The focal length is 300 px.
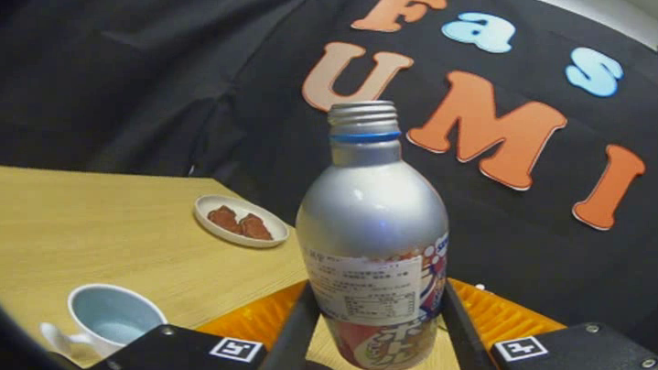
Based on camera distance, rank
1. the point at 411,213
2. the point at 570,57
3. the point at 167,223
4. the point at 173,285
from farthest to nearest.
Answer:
the point at 570,57 → the point at 167,223 → the point at 173,285 → the point at 411,213

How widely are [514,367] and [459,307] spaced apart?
52 mm

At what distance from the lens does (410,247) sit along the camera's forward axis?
101 mm

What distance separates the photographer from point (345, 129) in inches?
4.21

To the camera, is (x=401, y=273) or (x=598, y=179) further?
(x=598, y=179)

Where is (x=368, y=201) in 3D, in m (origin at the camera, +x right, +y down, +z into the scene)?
(0.013, 0.006, 0.103)

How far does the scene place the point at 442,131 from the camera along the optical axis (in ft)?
2.589

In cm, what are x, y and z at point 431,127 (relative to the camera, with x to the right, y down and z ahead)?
(28.8, -18.8, 80.1)

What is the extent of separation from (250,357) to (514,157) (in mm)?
840

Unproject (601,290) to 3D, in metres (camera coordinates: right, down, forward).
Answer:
(0.811, 0.388, 0.569)

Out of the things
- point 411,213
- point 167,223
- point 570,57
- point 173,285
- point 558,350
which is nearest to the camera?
point 558,350

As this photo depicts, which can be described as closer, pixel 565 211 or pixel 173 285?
pixel 173 285

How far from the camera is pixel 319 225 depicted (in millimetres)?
108

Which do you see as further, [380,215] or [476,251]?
[476,251]

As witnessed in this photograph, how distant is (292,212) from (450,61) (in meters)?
0.723

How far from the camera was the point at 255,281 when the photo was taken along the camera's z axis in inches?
16.72

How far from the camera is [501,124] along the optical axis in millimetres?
723

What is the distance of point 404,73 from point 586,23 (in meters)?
0.744

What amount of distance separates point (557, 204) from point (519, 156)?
0.646 feet

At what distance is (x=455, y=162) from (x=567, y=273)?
1.699 feet

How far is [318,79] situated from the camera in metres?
0.934

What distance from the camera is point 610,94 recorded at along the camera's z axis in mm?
578

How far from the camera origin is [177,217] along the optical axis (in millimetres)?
503
